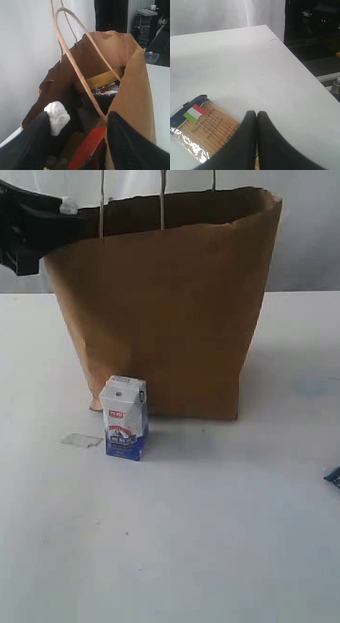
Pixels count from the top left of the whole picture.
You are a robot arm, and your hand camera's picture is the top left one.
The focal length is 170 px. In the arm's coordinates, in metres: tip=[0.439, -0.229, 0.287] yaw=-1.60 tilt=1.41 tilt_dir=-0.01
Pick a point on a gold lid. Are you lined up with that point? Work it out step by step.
Gold lid: pixel (103, 79)
Spot straight below the gripper: (84, 156)
Offset right in the image ≈ 0.035 m
Offset up in the image ≈ 0.164 m
Image right, in the arm's axes = (cos(yaw), sin(yaw)) = (cos(-1.60), sin(-1.60)) = (-0.029, -1.000)
Image up, in the arm's axes = (-sin(yaw), cos(yaw)) = (1.000, -0.029)
Move = offset right * image right + offset up * image up = 0.035 * (-0.029, -1.000) + 0.164 * (1.000, -0.029) = (0.163, -0.040) m
Goal = tip + move = (0.439, -0.229) + (0.163, -0.040) = (0.602, -0.269) m
Distance to move = sqrt(0.163^2 + (-0.040)^2) = 0.168 m
Lined up (within 0.02 m)? 0.168 >= 0.02, so no
